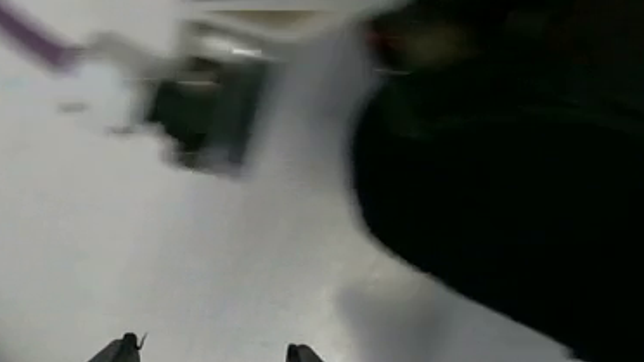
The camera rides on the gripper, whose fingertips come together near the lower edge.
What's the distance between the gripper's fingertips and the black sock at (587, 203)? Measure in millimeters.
About 132 millimeters.

